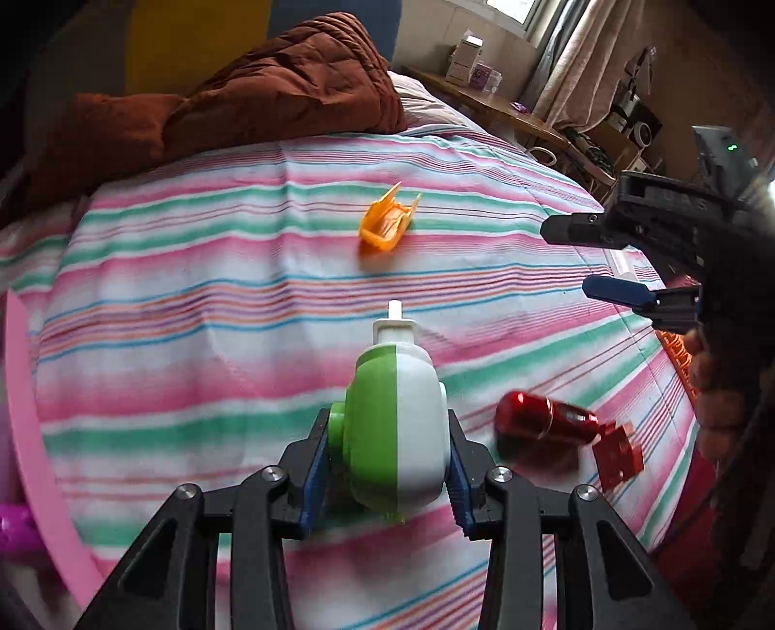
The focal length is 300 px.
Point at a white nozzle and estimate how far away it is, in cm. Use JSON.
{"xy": [397, 427], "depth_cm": 8.6}
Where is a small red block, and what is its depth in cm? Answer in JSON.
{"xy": [618, 456], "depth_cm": 13.9}
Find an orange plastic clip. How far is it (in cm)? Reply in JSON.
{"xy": [388, 223], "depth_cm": 20.3}
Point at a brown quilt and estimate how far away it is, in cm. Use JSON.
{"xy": [242, 107], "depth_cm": 20.0}
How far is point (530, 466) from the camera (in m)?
0.145
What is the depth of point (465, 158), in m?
0.336
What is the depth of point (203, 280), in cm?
14.9
